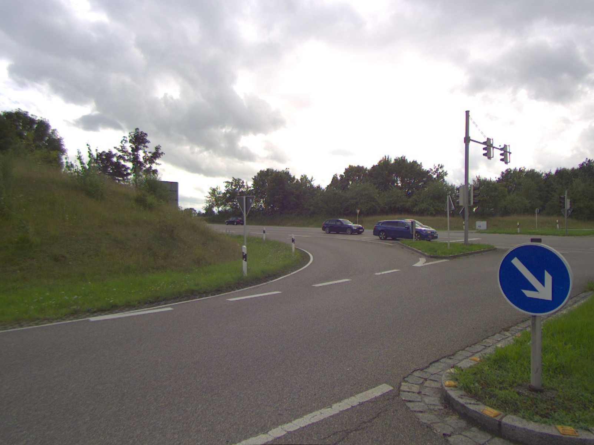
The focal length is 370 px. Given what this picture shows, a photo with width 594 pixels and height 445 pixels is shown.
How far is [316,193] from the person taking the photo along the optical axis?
228ft

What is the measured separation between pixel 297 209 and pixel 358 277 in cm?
6070

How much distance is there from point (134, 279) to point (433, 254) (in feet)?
41.6

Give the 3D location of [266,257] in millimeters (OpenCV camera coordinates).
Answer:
(-1409, 1541, 16874)

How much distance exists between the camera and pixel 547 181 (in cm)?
7056

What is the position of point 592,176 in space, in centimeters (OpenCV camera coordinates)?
(5438, -807, 6782)

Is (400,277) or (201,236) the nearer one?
(400,277)

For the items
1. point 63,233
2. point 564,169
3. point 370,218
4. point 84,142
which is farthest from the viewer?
point 564,169

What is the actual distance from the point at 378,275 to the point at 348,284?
1945mm

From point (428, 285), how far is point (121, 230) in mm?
11375

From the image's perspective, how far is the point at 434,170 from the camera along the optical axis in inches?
2996

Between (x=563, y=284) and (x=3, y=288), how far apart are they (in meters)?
11.1

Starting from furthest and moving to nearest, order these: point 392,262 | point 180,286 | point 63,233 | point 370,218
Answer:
point 370,218 → point 392,262 → point 63,233 → point 180,286

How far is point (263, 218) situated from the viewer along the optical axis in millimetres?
73962

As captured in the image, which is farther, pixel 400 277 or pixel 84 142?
pixel 84 142

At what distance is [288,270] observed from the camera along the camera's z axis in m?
13.3

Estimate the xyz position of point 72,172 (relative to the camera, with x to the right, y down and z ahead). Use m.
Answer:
(-10.01, -2.15, 16.20)

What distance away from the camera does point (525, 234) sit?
336 cm

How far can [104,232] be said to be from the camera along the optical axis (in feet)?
44.2

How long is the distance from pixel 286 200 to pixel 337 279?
6317 cm

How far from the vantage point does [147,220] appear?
16402 mm

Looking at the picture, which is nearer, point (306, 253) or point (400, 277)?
point (400, 277)

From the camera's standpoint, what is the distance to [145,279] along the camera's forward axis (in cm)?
1037
